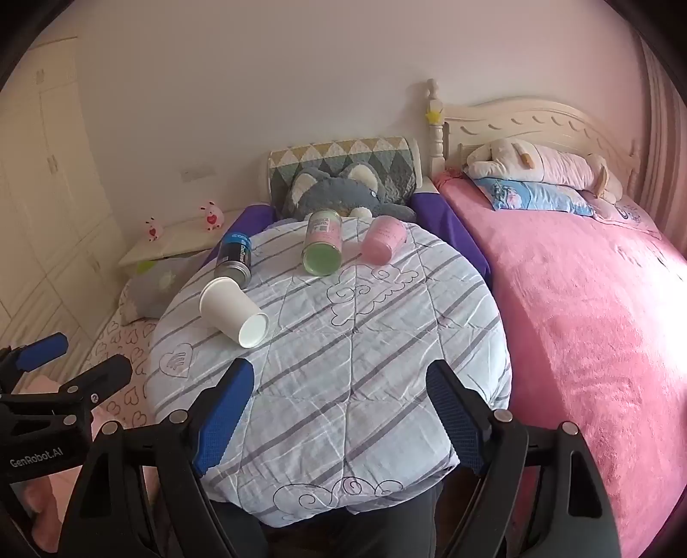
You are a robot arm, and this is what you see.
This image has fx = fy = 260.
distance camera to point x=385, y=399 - 25 cm.
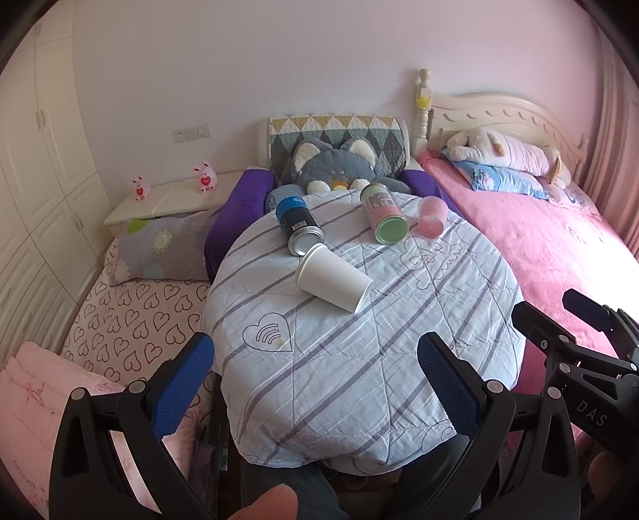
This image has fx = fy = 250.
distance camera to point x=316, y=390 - 25 cm.
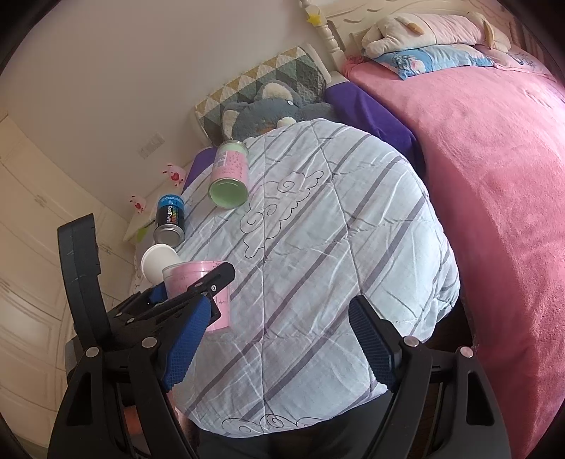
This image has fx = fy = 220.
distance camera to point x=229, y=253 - 31 cm.
